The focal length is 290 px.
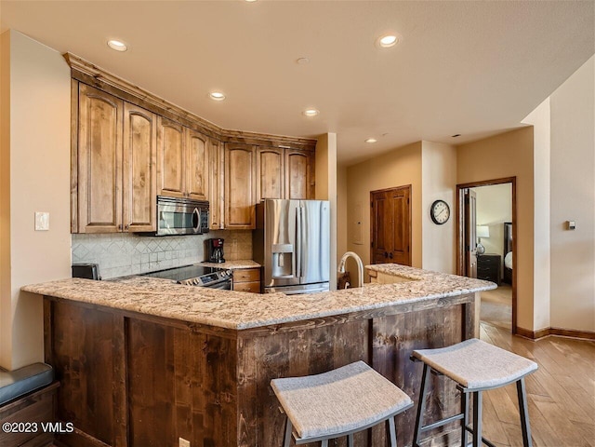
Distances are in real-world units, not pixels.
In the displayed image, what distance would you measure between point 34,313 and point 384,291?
223 cm

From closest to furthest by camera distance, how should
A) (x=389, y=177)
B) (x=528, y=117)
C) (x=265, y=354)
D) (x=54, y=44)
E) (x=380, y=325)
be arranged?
1. (x=265, y=354)
2. (x=380, y=325)
3. (x=54, y=44)
4. (x=528, y=117)
5. (x=389, y=177)

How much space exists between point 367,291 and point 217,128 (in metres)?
2.82

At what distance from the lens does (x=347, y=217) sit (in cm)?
634

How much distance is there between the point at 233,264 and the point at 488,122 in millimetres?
3509

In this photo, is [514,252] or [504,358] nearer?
[504,358]

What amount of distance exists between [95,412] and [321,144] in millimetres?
3458

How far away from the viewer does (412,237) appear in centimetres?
441

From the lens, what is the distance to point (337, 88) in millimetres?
2506

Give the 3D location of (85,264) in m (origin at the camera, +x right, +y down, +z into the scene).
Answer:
(-1.68, 0.32, 2.31)

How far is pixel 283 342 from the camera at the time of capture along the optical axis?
4.33 ft

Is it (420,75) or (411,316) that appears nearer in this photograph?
(411,316)

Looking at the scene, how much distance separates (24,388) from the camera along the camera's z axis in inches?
66.7

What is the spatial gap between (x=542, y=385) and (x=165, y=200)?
12.4 ft

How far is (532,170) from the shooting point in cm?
350

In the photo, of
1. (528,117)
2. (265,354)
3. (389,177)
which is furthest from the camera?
(389,177)

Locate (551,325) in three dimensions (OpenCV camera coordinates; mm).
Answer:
(3179, 1273, 3637)

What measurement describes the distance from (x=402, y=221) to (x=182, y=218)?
10.8 feet

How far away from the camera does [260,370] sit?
128 centimetres

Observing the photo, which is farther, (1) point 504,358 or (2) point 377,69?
(2) point 377,69

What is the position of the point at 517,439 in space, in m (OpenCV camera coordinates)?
(1.43, 1.40, 1.89)

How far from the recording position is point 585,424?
2.04 m
